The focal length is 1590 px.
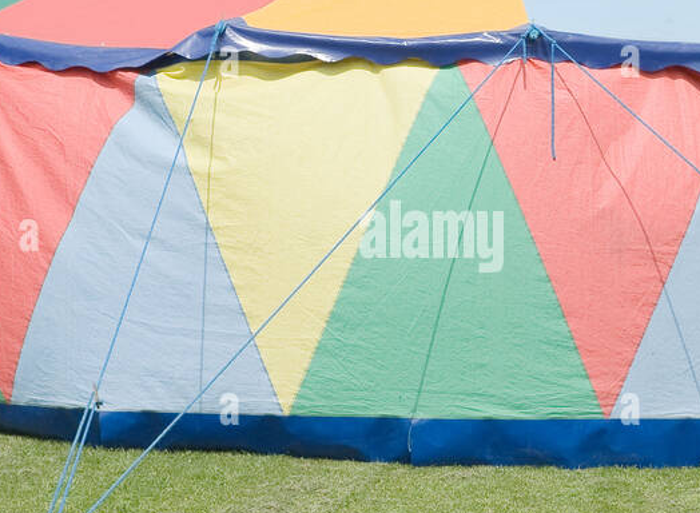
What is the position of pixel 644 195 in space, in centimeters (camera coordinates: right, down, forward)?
(116, -24, 625)

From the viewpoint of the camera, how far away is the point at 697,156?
627 centimetres

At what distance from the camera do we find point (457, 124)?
20.6 feet

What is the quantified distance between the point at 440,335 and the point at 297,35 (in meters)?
1.30

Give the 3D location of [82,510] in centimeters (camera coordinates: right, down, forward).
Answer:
(-95, 90, 567)

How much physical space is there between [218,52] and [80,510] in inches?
74.0

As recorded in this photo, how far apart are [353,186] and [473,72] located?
65cm

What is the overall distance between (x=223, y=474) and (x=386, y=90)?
1.64 metres

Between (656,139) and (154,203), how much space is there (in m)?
2.02

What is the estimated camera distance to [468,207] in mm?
6254

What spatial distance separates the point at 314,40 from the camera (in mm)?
6259

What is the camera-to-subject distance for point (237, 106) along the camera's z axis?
6370 millimetres

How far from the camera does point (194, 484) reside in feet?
19.6

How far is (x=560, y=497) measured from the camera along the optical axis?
19.2ft

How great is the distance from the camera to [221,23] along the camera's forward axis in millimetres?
6284

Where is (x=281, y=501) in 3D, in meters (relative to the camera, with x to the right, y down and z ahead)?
(-0.25, 0.89, 5.77)

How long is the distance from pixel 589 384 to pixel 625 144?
3.15 feet

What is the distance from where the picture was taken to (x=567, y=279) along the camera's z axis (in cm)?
619
